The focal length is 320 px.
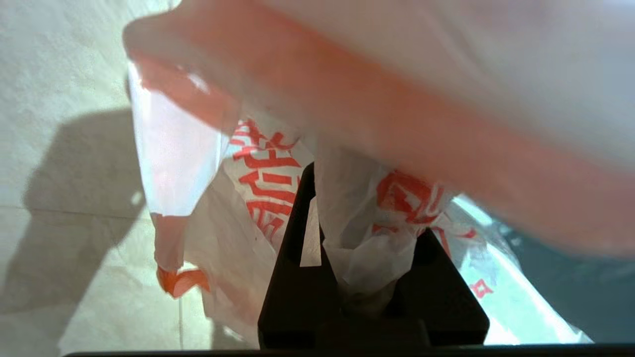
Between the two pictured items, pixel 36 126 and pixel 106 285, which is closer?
pixel 36 126

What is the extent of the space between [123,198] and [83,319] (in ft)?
0.731

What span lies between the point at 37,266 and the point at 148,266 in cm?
15.0

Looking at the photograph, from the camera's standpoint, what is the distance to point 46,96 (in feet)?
1.161

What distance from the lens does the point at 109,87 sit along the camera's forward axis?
35.1 cm

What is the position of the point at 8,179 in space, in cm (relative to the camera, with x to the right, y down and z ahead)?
(-37.7, -0.2, 38.9)

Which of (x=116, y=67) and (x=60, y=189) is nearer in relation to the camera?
(x=116, y=67)

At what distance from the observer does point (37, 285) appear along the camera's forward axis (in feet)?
1.469

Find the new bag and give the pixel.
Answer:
[367,248]

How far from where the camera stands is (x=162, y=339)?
48.6 cm

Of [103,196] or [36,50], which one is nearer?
[36,50]

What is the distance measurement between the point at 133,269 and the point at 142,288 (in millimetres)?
32

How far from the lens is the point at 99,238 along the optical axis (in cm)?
42.1

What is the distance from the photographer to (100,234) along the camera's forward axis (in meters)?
0.419

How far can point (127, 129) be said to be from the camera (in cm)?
36.9

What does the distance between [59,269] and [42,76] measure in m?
0.259

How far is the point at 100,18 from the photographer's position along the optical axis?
32.6 centimetres

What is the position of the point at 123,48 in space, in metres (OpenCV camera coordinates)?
(-0.205, -0.140, 0.337)
